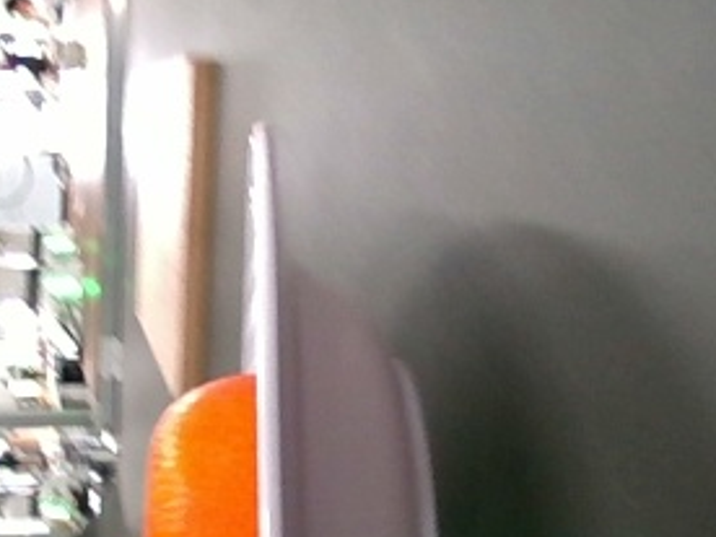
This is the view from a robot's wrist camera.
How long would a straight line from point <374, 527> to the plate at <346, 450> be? 1.5 cm
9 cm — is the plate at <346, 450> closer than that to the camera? No
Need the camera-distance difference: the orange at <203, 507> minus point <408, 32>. -10.4 cm
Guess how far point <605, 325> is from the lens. 20.0 cm
